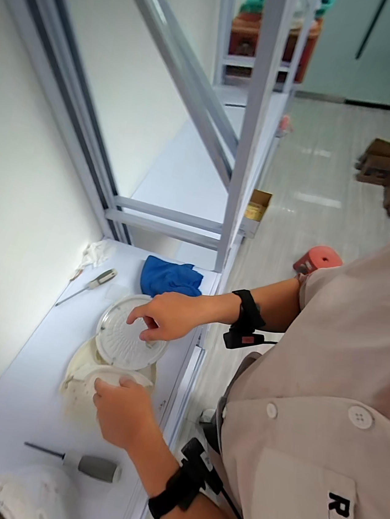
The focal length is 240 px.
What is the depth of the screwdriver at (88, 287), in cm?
69.1
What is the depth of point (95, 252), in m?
0.738
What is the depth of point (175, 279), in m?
0.658
